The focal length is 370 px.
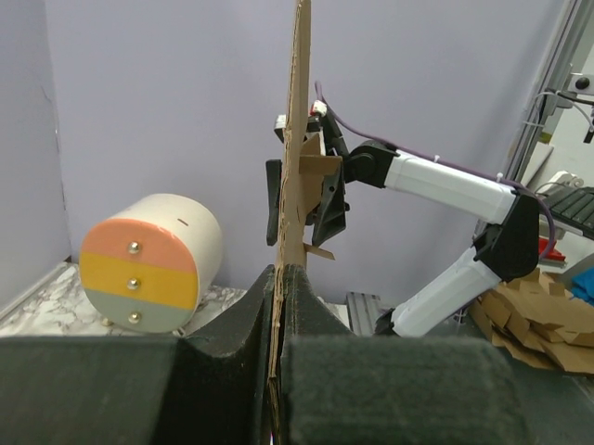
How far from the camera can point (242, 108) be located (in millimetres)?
795

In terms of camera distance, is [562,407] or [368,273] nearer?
[562,407]

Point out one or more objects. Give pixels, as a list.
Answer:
- sheet (297, 139)

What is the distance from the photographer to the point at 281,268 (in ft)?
0.418

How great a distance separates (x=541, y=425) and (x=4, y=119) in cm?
116.8

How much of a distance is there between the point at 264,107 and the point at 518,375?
0.815m

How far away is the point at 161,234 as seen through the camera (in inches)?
24.79

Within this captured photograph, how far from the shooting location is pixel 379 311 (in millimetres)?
936

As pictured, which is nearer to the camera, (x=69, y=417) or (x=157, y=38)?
(x=69, y=417)

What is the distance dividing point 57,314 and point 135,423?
0.882 metres

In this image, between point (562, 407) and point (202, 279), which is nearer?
point (202, 279)

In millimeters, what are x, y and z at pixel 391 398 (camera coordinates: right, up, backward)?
(8, -14, -30)

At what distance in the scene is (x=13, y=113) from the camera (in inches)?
27.35

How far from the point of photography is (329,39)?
73.1 centimetres

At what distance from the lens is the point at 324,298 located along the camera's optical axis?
99.8 centimetres

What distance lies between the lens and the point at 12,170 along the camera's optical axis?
0.715m

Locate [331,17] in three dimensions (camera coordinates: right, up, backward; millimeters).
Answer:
(62, 416, -714)

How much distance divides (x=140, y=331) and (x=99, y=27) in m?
0.623
